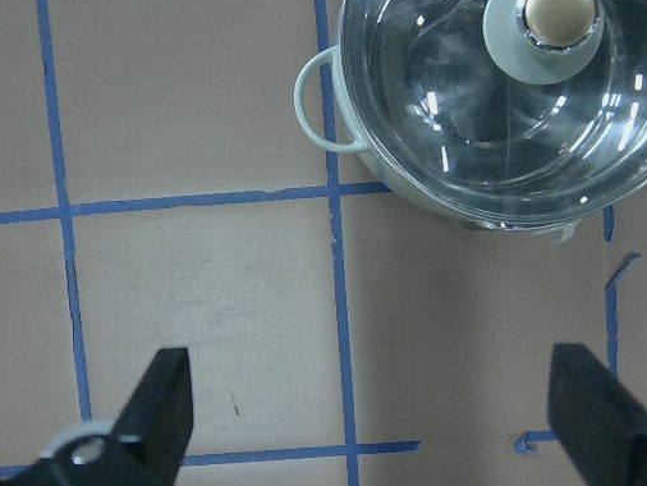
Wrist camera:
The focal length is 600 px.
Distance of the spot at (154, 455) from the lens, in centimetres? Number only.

12

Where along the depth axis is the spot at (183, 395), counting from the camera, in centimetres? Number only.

14

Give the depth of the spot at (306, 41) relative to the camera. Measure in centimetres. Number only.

51

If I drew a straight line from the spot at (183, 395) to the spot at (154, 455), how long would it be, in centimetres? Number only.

2

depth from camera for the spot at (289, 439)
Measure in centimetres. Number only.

55

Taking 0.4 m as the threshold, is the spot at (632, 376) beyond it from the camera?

yes

